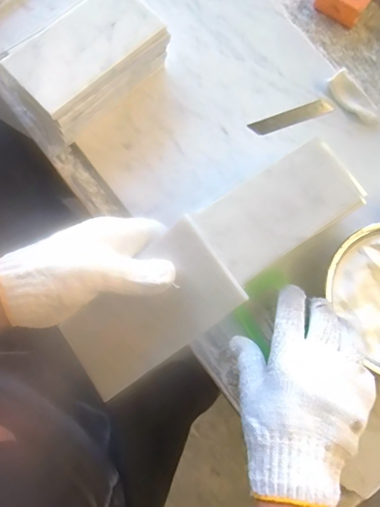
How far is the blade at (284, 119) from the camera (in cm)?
48.1
